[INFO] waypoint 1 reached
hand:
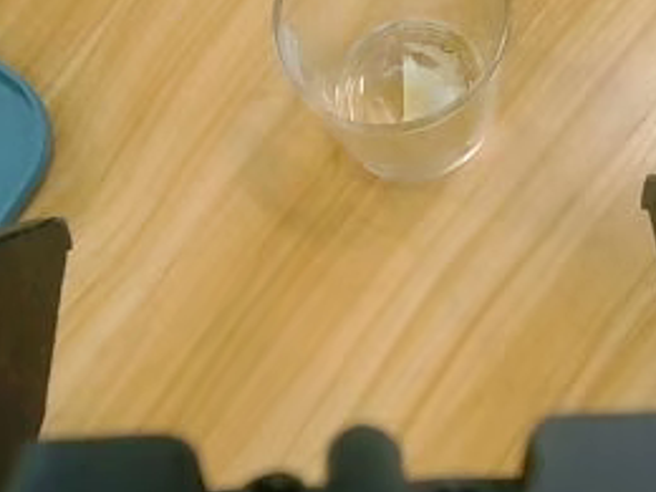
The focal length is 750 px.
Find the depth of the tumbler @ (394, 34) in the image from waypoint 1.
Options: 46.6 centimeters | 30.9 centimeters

30.9 centimeters

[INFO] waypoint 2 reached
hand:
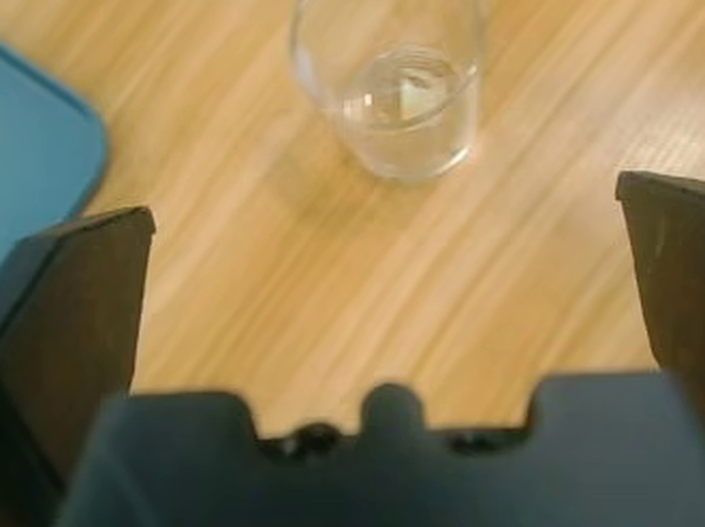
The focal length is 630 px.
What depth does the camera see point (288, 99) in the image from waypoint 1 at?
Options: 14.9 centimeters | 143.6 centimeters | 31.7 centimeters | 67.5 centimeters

31.7 centimeters

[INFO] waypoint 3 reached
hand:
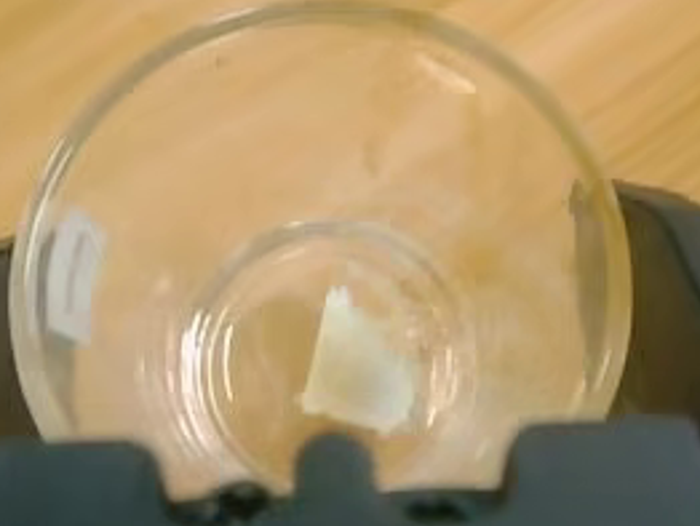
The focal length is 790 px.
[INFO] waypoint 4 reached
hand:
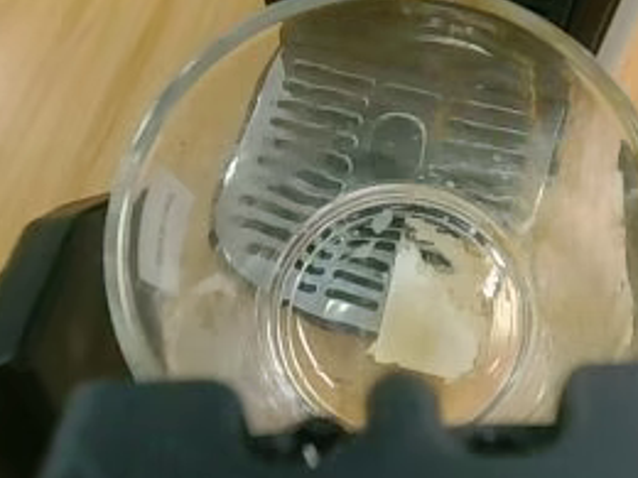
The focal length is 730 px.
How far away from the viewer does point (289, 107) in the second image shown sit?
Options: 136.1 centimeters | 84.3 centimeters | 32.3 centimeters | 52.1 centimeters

32.3 centimeters

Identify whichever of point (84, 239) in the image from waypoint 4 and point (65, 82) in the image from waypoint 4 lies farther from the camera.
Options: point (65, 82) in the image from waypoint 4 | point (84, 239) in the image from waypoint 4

point (65, 82) in the image from waypoint 4

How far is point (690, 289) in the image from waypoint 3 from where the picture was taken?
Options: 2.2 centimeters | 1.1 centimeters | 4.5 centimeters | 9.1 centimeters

9.1 centimeters

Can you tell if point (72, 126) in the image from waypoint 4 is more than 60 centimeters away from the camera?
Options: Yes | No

No

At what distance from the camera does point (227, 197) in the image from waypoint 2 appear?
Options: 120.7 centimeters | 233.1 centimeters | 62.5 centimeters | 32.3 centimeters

32.3 centimeters

